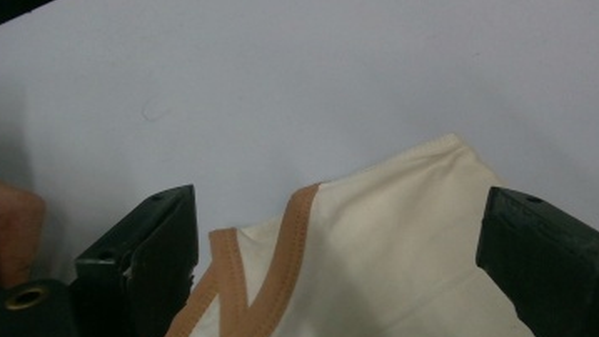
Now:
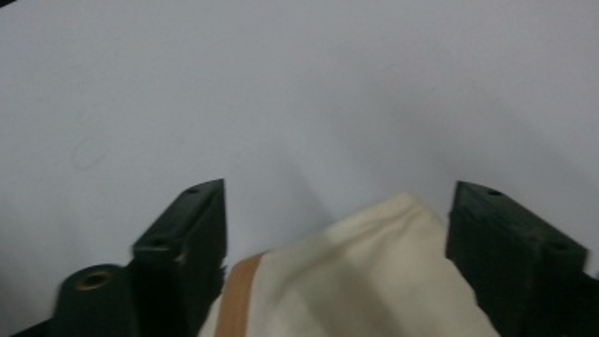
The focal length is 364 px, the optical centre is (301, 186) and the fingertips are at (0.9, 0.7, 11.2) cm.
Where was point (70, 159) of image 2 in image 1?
[141, 111]
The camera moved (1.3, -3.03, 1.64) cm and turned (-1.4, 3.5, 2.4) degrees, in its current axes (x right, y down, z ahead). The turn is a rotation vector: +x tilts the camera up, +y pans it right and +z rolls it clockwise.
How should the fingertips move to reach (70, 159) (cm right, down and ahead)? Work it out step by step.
Same point in image 1: (141, 111)
Lens distortion: small
Corrected for the turn = (141, 111) rotated by (1.4, -3.5, -2.4) degrees = (109, 107)
Disparity in y = 107 - 159 = -52 px
Pixels from centre = 107 - 186 = -79 px
Depth = (focal length * move down - pixels from centre * move ahead) / disparity = (364 * (-3.03) - (-79) * 1.64) / (-52) = (-1102.92 - (-129.56)) / (-52) = -973.36 / (-52) = 18.7 cm
Right of the camera = (x - centre x) * depth / focal length = (70 - 301) * 18.7 / 364 = -11.9 cm
Down from the camera = (y - centre y) * depth / focal length = (159 - 186) * 18.7 / 364 = -1.4 cm
From the fingertips = (right, down, depth) - fingertips = (-11.9, -1.4, 18.7) - (0.9, 0.7, 11.2) = (-12.8, -2.1, 7.5) cm
Between the fingers? no
